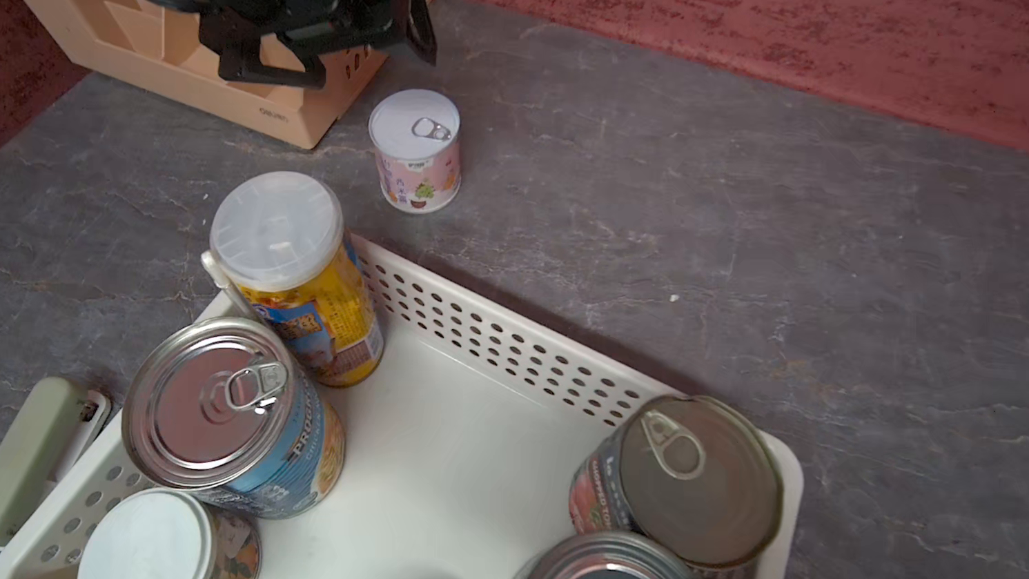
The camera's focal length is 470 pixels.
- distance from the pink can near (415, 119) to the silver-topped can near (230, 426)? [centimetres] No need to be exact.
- 28cm.
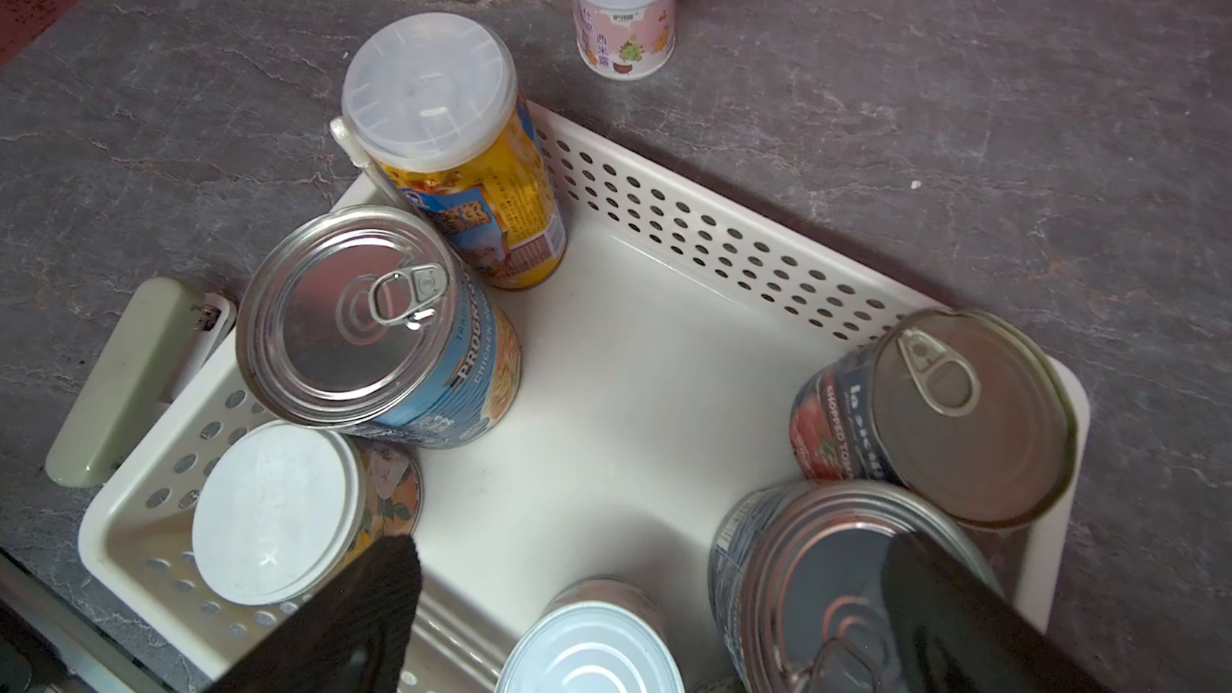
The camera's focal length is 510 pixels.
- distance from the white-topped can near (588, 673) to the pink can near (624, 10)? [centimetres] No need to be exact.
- 33cm.
